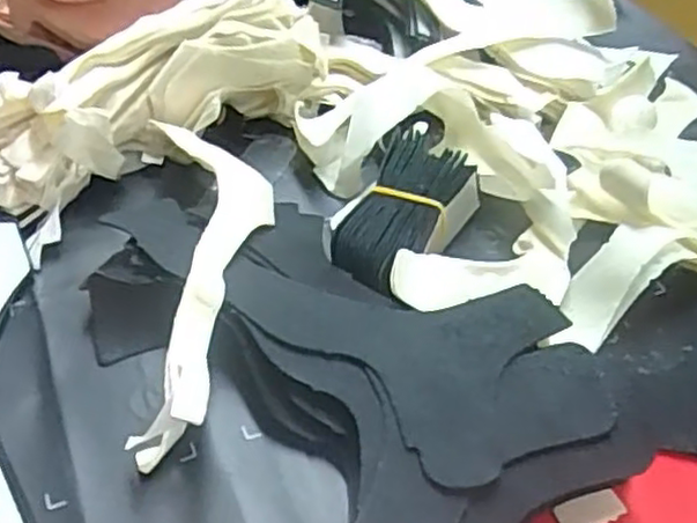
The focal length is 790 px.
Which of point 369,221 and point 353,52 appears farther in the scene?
point 353,52

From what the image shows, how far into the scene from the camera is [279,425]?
0.293 m

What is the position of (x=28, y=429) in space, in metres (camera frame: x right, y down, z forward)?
(-0.118, 0.062, 0.293)

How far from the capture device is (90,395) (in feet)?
0.994

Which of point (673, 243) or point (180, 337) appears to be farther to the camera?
point (673, 243)

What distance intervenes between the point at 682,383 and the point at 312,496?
15.4 centimetres

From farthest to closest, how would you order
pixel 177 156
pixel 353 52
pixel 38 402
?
pixel 353 52 → pixel 177 156 → pixel 38 402

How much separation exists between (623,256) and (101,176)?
0.238m

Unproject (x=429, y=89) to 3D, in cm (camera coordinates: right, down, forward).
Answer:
(3.9, -8.3, 38.3)

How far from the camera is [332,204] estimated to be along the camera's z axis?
381 mm

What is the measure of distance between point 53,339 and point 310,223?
0.123m

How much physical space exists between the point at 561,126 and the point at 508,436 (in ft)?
0.561

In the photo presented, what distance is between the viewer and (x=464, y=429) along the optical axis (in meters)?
0.264

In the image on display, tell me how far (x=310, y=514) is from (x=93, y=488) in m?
0.077

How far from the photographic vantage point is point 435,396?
27.6cm

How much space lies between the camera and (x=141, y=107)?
14.79 inches

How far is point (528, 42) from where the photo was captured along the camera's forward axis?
40.6cm

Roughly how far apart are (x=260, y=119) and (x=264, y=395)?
0.176 metres

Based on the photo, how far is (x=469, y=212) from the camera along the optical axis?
0.366 metres

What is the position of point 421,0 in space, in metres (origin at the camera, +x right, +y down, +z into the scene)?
(0.042, -0.150, 0.454)

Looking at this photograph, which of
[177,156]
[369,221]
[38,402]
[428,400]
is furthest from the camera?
[177,156]

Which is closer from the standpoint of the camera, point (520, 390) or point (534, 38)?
point (520, 390)

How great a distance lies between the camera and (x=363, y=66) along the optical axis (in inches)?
17.16
